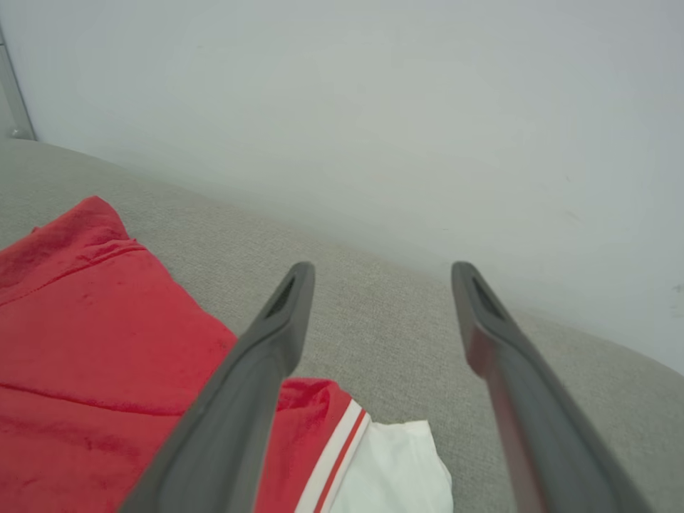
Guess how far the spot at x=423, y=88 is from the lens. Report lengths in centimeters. It's about 48 centimetres away.
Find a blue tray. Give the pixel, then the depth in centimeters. I don't see the blue tray anywhere in the frame.
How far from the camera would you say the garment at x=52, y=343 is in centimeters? It's roughly 26 centimetres from the lens.
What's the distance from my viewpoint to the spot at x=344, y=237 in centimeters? Around 66 centimetres.
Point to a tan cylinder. I can't spot any tan cylinder.
